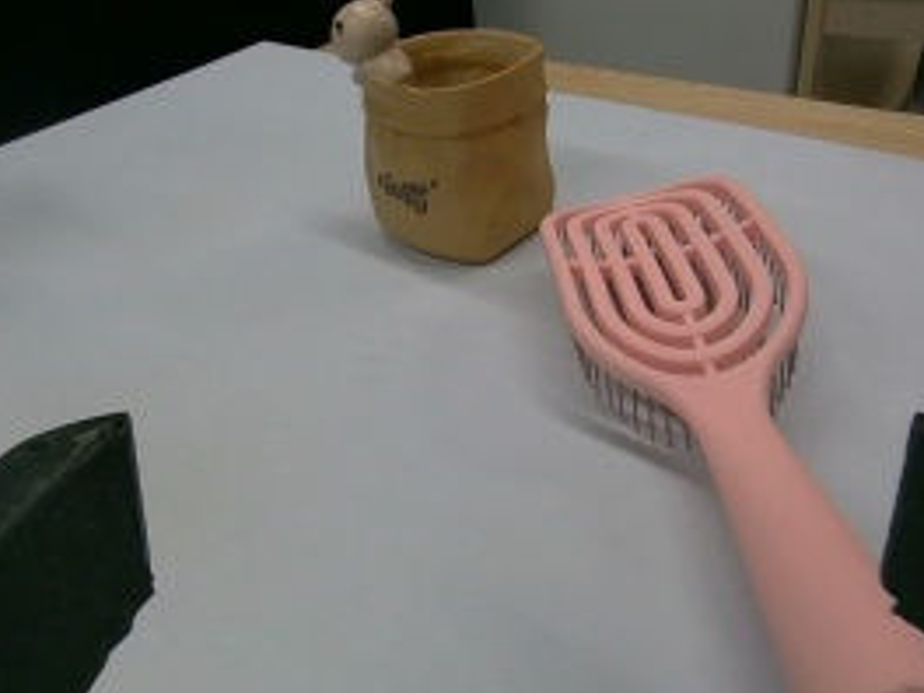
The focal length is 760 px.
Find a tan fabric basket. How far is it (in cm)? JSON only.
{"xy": [456, 120], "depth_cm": 28.8}
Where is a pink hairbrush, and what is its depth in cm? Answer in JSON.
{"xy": [677, 274], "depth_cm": 24.1}
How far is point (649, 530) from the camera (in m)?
0.207
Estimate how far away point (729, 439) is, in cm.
19.6
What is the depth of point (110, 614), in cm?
8.2
